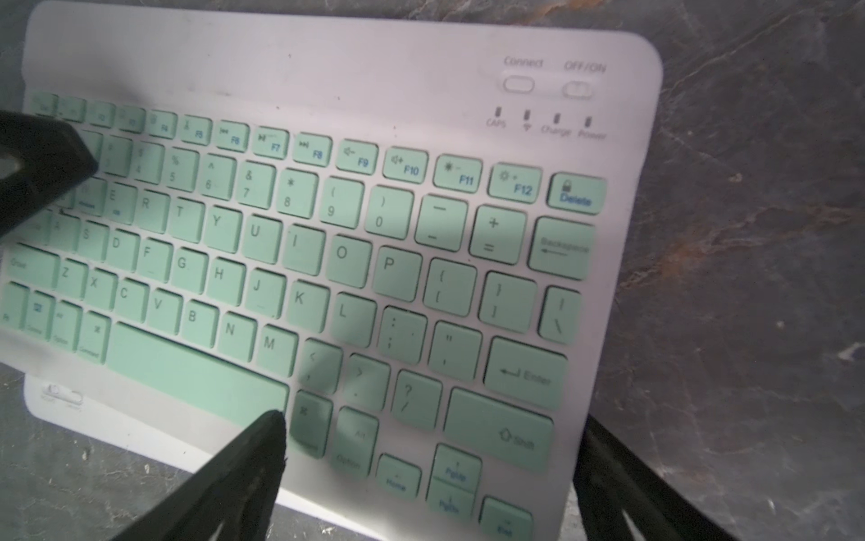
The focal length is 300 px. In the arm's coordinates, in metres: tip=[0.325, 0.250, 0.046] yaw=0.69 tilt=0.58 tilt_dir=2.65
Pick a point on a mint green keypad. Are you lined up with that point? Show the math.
Mint green keypad: at (343, 192)
Going straight down, the gripper lands at: (427, 435)
Offset right in the picture ~ -0.029 m
Offset up in the picture ~ 0.073 m
Picture right, in the arm's axes = (cos(yaw), sin(yaw)) = (cos(0.69), sin(0.69)) = (0.771, 0.637)
Picture up, in the arm's axes = (-sin(yaw), cos(yaw)) = (-0.637, 0.771)
Move = offset right * picture right + offset up * picture up = -0.029 * (0.771, 0.637) + 0.073 * (-0.637, 0.771) = (-0.069, 0.038) m
Goal = tip + move = (0.325, 0.250) + (-0.069, 0.038) = (0.256, 0.288) m
Distance to move = sqrt((-0.069)**2 + 0.038**2) = 0.079 m
Lined up (within 0.02 m)? 0.079 >= 0.02, so no
